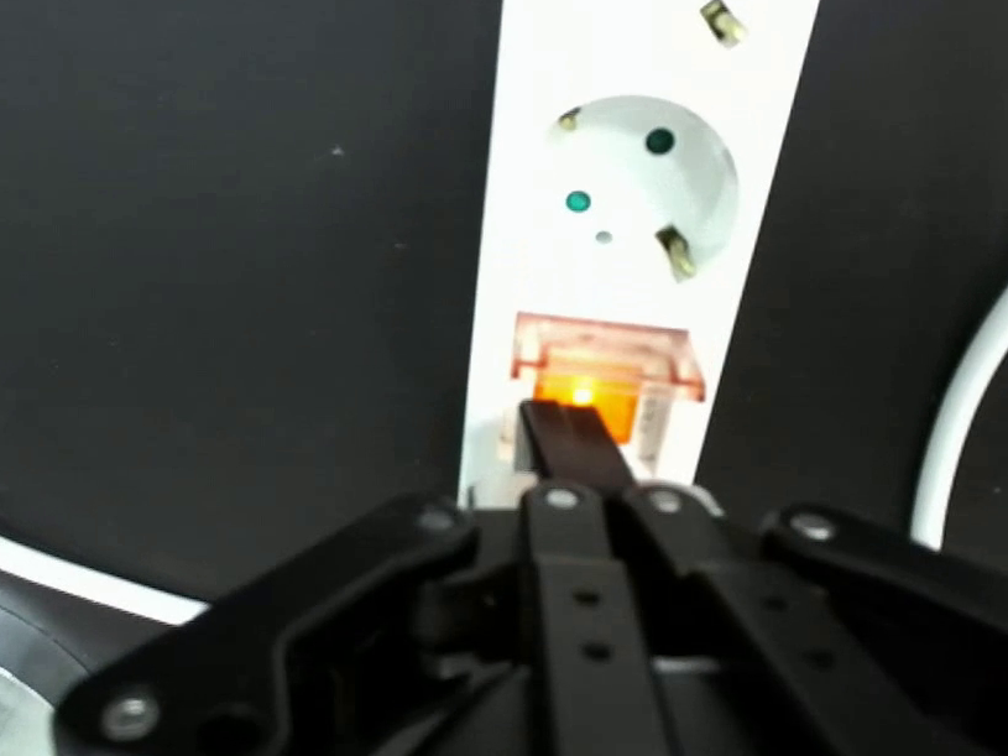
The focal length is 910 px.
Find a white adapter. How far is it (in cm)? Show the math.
Location: (661, 3)
Edge pixels: (488, 193), (761, 218)
Size in the image = √((761 - 488)² + (218 - 193)²) = 274 px
True size ≈ 4.9 cm
Distance = focal length · true size / size in the image = 910 · 4.9 / 274 = 16.3 cm
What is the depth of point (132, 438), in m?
0.261
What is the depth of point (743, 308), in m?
0.209
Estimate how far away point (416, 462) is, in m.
0.248
